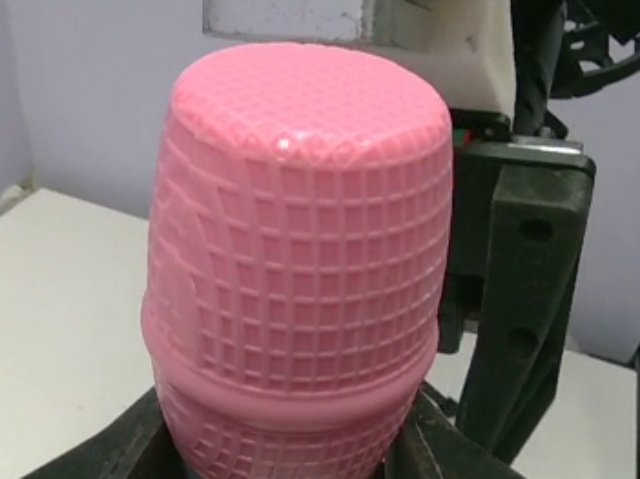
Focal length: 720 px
Query: Straight-line distance, gripper fingertips to the pink microphone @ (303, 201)? A rough figure will do.
Result: ~8 cm
